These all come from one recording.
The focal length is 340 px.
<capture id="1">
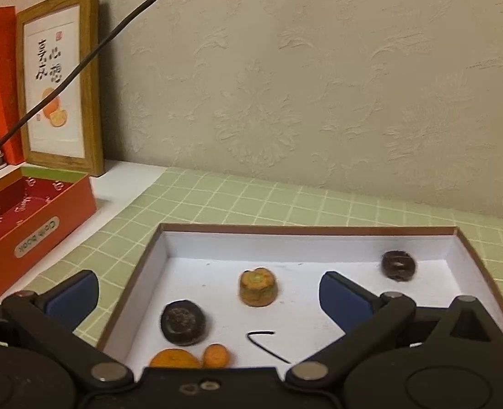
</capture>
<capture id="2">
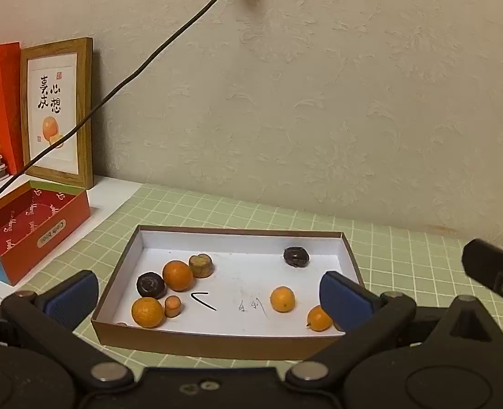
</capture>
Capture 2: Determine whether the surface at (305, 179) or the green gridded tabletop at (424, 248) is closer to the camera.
green gridded tabletop at (424, 248)

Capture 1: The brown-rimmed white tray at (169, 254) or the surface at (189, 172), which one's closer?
brown-rimmed white tray at (169, 254)

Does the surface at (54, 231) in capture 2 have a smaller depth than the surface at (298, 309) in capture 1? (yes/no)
no

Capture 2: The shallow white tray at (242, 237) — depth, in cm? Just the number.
53.1

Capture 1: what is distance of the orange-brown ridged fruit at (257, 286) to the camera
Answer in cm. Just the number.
29.8

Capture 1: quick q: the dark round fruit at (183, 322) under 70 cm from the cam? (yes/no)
yes

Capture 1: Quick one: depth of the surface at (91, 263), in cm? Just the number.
35.6

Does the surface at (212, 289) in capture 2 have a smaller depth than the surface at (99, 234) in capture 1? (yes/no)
no

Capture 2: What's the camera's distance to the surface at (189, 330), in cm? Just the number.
40.0

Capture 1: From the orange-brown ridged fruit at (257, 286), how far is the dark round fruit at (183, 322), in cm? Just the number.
7.3

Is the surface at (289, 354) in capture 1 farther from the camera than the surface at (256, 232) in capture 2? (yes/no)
no

